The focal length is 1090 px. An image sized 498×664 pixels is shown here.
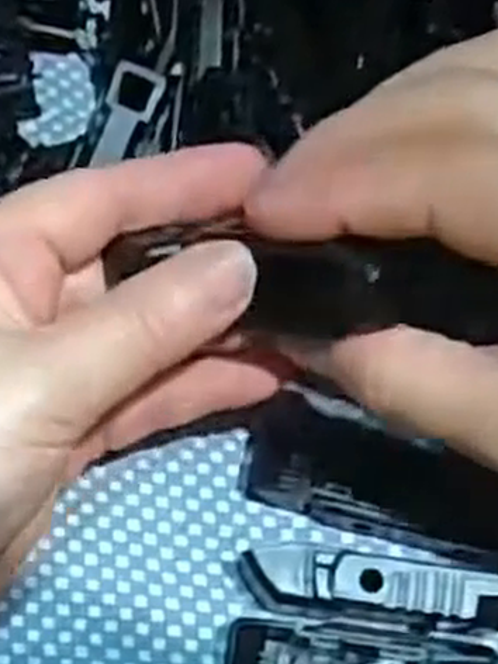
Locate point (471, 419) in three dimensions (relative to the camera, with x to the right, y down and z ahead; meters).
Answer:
(0.043, 0.017, 0.217)

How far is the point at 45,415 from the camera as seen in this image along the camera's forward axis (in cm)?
21.2

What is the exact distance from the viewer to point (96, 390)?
219 millimetres

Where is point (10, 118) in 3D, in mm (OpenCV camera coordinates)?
(-69, -61, 324)

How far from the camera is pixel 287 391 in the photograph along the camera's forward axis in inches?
11.23

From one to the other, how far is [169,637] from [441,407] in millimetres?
92

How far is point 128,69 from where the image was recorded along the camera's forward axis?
0.299m

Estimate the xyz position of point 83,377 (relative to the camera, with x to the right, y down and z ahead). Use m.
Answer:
(-0.033, 0.009, 0.216)

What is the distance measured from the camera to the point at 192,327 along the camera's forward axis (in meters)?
0.227

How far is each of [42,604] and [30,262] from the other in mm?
87

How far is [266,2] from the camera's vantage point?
327 mm

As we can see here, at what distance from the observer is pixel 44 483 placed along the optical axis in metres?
0.216

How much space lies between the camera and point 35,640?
25.8 centimetres

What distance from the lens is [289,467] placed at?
0.281 metres
